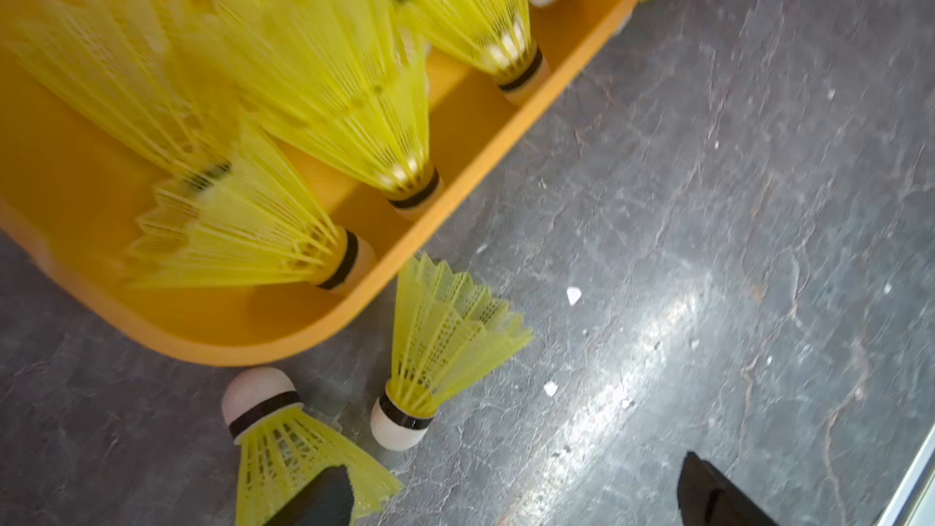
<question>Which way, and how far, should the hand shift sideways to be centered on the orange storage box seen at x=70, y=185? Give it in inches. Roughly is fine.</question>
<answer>6 inches to the left</answer>
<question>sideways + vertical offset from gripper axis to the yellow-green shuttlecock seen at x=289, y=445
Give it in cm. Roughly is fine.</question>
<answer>9 centimeters to the left / 4 centimeters down</answer>
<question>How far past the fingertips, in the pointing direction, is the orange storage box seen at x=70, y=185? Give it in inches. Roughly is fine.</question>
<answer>3 inches</answer>
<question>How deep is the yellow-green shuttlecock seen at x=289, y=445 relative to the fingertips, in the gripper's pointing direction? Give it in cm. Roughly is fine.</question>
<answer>4 centimeters</answer>
